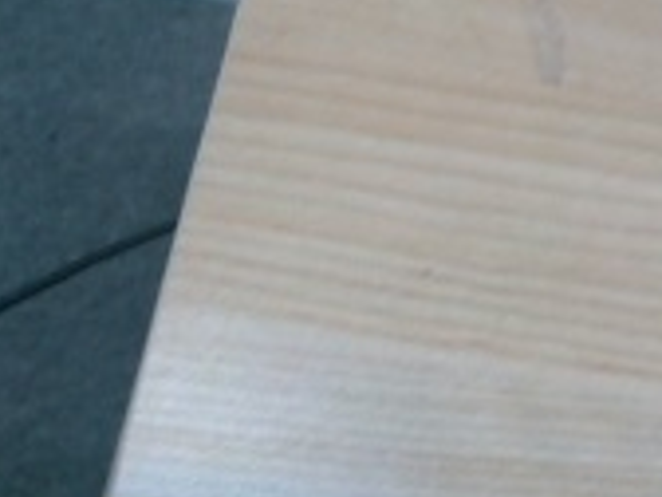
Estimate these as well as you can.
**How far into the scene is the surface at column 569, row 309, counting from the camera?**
167 mm

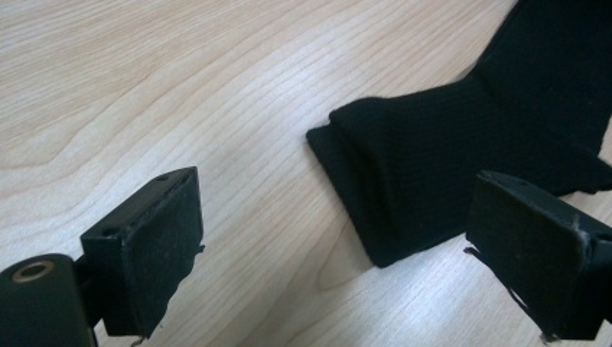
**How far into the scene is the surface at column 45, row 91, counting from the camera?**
146 mm

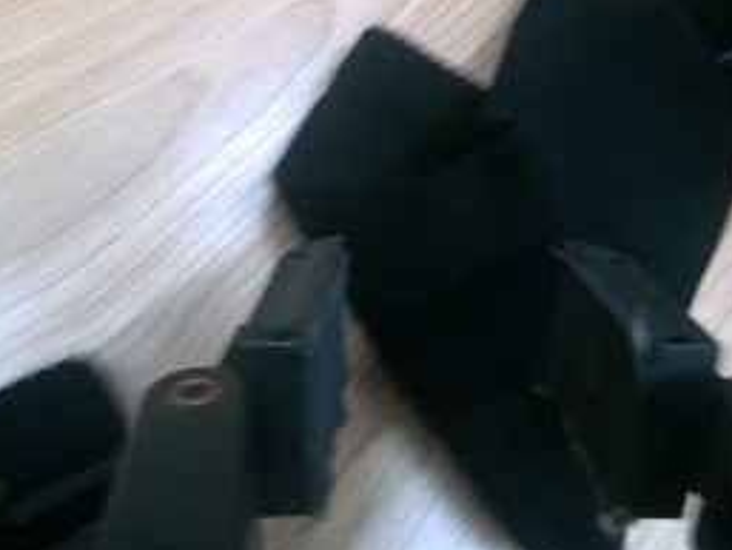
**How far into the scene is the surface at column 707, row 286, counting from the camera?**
163 mm

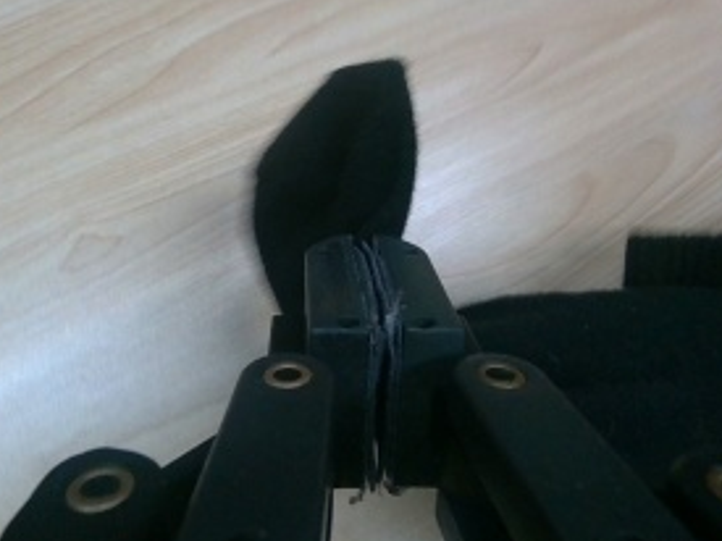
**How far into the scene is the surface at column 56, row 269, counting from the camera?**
178 mm

